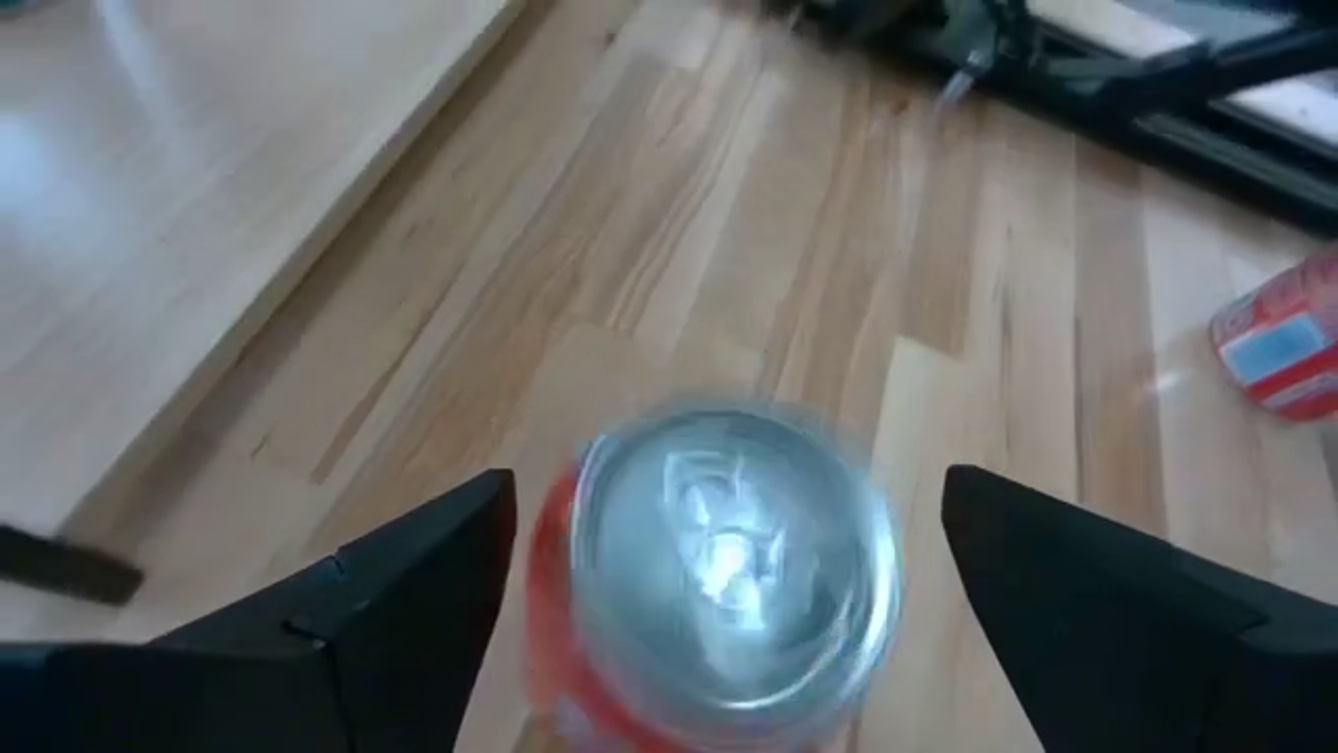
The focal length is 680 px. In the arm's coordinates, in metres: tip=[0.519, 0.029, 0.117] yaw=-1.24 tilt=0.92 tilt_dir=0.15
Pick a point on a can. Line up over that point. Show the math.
Can: pixel (1276, 331)
Going straight down, the gripper lands at: (736, 500)
Error right in the picture ≈ 0.289 m
Error up in the picture ≈ 0.137 m
Picture right, in the arm's axes = (cos(yaw), sin(yaw)) = (cos(-1.24), sin(-1.24)) = (0.325, -0.946)
Picture up, in the arm's axes = (-sin(yaw), cos(yaw)) = (0.946, 0.325)
Move = error right × picture right + error up × picture up = 0.289 × (0.325, -0.946) + 0.137 × (0.946, 0.325) = (0.224, -0.229) m
New position = tip + move = (0.519, 0.029) + (0.224, -0.229) = (0.743, -0.200) m
Length of the move = √(0.224² + (-0.229)²) = 0.320 m
Lined up before the move (within 0.02 m)? 0.320 ≥ 0.02, so no
